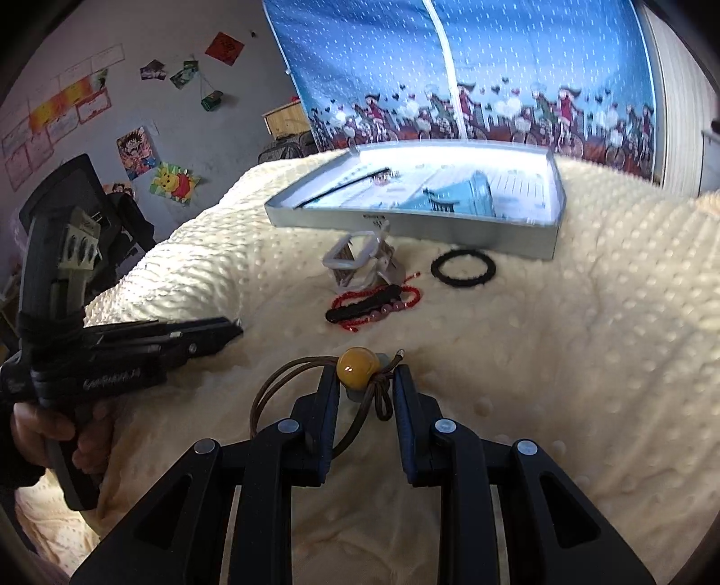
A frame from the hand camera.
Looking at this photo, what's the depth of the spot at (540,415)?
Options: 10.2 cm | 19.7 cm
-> 10.2 cm
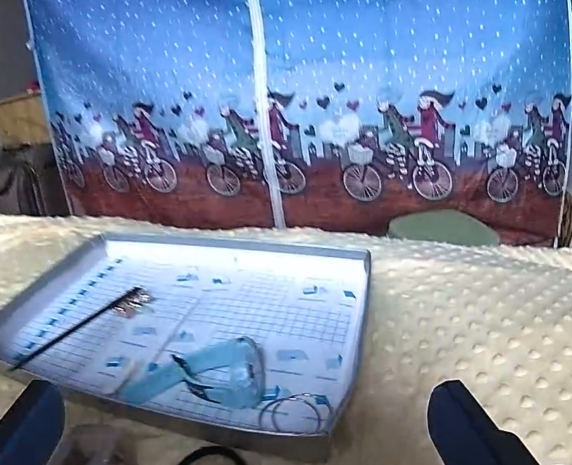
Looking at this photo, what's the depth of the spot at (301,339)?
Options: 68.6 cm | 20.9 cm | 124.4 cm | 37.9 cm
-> 37.9 cm
